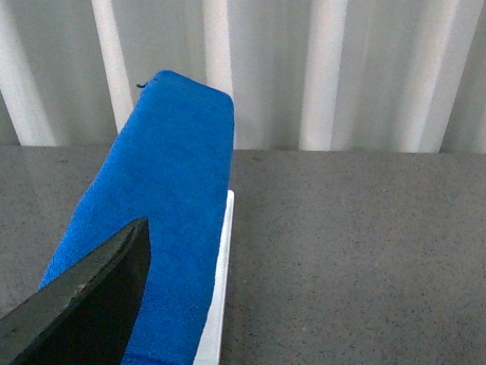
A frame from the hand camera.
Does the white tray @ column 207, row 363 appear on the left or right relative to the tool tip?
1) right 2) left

2) left

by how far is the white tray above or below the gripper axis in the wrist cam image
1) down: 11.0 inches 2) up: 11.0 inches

1) down: 11.0 inches

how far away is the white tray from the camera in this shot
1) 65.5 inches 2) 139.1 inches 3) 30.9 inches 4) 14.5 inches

4) 14.5 inches

